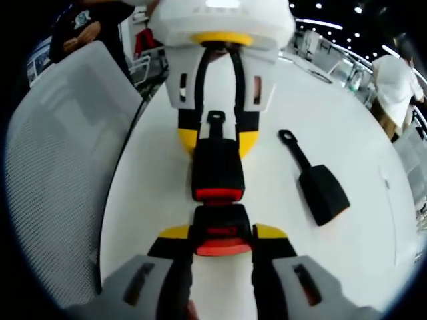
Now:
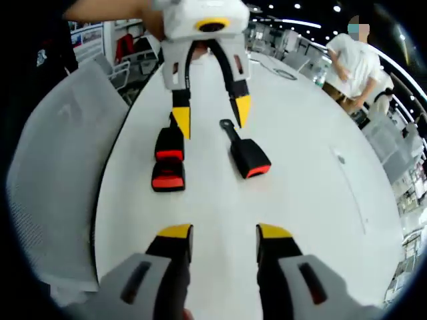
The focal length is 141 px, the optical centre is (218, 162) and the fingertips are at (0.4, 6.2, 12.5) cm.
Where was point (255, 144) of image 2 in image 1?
[331, 174]
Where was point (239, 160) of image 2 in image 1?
[316, 199]
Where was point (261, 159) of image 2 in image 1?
[341, 200]
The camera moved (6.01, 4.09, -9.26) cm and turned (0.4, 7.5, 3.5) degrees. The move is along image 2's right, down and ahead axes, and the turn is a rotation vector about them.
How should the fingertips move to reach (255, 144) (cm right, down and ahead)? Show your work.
Match in image 1: (331, 174)
Lens distortion: too large to triangulate
Estimated depth ≈ 24.7 cm
Right of the camera ≈ 6.8 cm
Down from the camera ≈ -3.3 cm
Offset = (right, down, depth) − fingertips = (6.8, -3.3, 24.7) − (0.4, 6.2, 12.5) = (6.4, -9.5, 12.2) cm
Between the fingers? no
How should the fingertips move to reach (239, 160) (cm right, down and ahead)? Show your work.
Match in image 1: (316, 199)
Lens distortion: too large to triangulate
Estimated depth ≈ 23.2 cm
Right of the camera ≈ 3.6 cm
Down from the camera ≈ -0.4 cm
Offset = (right, down, depth) − fingertips = (3.6, -0.4, 23.2) − (0.4, 6.2, 12.5) = (3.2, -6.6, 10.7) cm
Between the fingers? no
